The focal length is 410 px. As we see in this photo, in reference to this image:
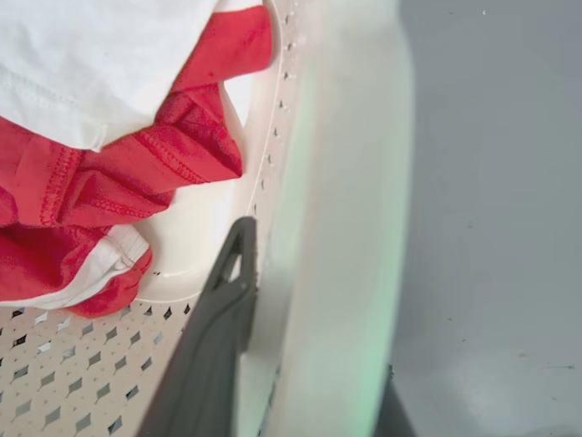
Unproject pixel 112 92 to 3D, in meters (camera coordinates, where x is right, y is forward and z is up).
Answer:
(-0.073, 0.162, 0.051)

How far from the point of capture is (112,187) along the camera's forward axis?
176mm

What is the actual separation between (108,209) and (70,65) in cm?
6.1

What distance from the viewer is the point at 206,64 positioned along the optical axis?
0.175m

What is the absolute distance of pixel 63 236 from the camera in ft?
0.592

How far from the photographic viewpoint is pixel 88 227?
7.14 inches

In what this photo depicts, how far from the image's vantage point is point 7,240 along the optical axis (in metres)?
0.170

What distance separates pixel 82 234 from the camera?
181mm

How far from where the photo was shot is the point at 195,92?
0.593 ft

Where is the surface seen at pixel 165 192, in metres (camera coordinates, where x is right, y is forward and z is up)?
(-0.061, 0.196, 0.013)

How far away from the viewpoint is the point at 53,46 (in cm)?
15.1

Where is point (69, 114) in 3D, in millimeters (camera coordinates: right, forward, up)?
(-88, 157, 41)

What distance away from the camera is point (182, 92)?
178 mm
